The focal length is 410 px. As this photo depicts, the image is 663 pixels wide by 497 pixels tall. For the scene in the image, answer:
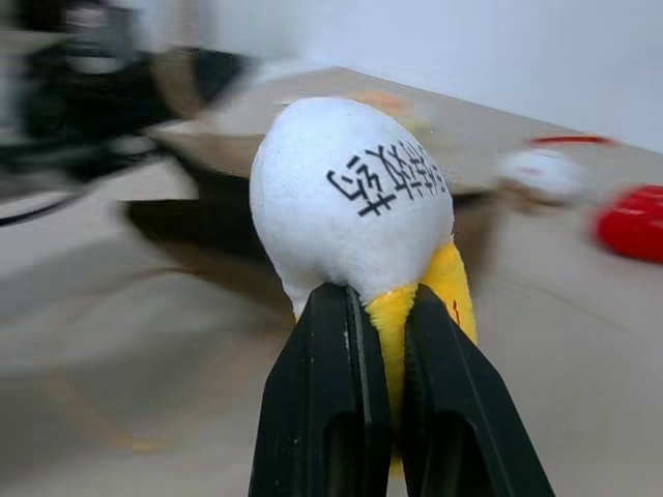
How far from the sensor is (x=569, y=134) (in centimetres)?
58.6

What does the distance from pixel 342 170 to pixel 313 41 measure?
89.5 cm

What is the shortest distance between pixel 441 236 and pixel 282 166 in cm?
4.0

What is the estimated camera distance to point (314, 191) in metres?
0.084

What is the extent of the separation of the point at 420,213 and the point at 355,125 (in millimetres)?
24

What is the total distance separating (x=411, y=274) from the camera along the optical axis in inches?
3.17

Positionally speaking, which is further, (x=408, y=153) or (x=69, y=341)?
(x=69, y=341)

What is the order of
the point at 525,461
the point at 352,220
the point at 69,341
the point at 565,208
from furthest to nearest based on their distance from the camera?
the point at 565,208
the point at 69,341
the point at 352,220
the point at 525,461

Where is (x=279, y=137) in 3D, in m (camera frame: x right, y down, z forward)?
(-0.011, -0.026, 0.094)

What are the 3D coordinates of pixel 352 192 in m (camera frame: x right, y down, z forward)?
(0.005, -0.011, 0.082)

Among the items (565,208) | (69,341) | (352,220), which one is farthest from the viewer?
(565,208)

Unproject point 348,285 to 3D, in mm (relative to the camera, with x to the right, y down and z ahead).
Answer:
(4, 7, 81)

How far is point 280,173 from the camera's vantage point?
0.089 meters

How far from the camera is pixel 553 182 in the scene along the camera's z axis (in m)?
0.401

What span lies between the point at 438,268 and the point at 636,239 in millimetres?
331

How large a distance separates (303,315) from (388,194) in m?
0.030

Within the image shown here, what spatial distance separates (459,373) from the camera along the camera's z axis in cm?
6.3

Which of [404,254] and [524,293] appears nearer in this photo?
[404,254]

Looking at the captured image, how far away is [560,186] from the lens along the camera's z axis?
0.407 meters

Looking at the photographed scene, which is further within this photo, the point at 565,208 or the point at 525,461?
the point at 565,208

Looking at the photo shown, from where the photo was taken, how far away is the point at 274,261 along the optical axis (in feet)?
0.321

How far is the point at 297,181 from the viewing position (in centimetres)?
8.6
